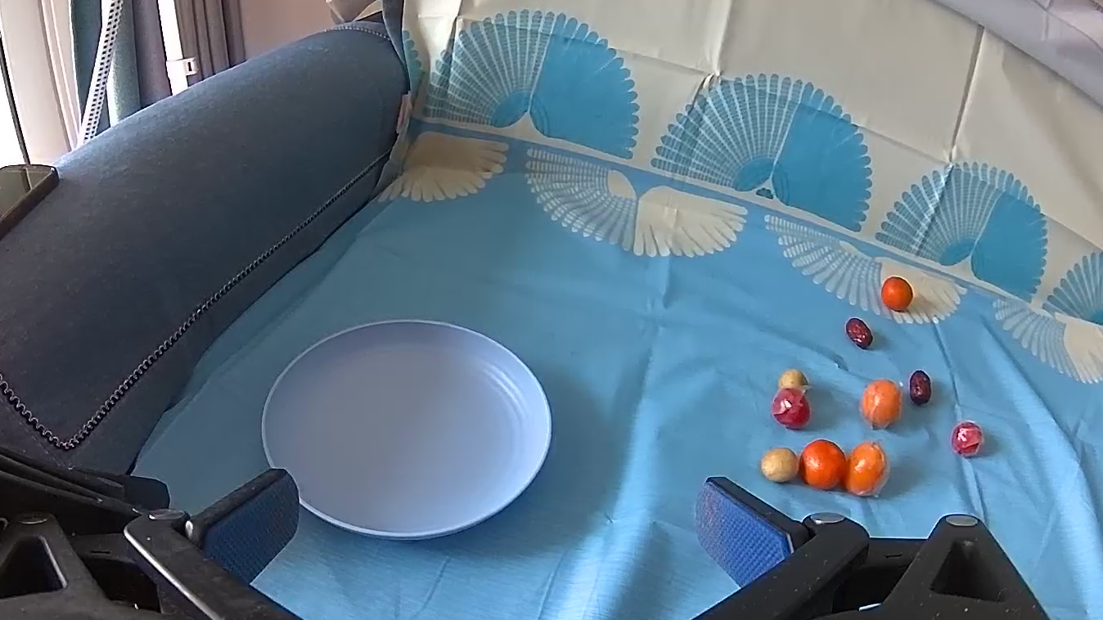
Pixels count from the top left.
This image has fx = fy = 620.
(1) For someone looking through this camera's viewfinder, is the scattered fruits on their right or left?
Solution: Right
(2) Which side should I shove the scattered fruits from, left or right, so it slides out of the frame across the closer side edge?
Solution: Left
